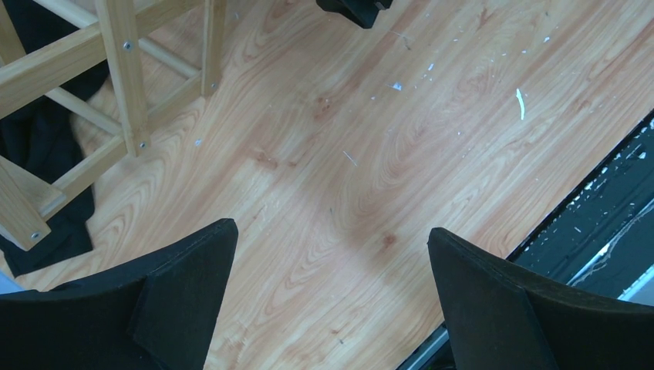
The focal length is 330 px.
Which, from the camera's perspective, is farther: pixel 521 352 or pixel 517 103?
pixel 517 103

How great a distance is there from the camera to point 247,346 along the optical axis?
410 millimetres

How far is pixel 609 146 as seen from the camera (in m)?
0.364

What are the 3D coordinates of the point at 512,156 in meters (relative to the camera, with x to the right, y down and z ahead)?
(0.200, -0.036, 0.369)

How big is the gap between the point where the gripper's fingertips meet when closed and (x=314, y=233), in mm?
243

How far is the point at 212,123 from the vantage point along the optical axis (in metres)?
0.378

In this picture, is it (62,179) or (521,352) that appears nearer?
(521,352)

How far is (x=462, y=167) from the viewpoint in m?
0.373

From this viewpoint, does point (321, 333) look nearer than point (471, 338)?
No

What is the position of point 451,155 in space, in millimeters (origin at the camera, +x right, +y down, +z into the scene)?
(133, -37, 372)

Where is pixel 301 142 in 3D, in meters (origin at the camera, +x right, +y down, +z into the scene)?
(-0.035, -0.052, 0.377)

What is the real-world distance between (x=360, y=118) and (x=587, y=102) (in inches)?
9.76

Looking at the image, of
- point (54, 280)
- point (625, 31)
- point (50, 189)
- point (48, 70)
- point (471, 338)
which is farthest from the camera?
point (54, 280)

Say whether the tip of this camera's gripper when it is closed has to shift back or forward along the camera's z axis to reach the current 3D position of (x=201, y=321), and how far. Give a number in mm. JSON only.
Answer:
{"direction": "back", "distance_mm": 35}

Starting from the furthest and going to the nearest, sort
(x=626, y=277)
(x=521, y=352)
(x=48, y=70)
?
(x=626, y=277) → (x=48, y=70) → (x=521, y=352)

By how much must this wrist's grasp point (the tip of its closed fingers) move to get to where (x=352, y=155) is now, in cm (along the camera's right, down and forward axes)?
(2.2, -5.6, 22.7)

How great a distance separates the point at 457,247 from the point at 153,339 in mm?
95

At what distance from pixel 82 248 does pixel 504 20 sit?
547 mm

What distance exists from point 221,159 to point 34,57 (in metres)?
0.208

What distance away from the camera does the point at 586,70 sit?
355 mm

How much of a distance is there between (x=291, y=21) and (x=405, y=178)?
0.213 metres

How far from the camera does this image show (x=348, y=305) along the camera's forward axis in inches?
15.67

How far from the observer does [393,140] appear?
373 millimetres

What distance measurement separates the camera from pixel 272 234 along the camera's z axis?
0.391 meters

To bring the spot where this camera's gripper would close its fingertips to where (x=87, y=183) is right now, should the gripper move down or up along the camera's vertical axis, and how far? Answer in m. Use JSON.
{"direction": "up", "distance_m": 0.023}

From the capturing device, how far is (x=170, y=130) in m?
0.381

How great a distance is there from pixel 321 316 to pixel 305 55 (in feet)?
0.996
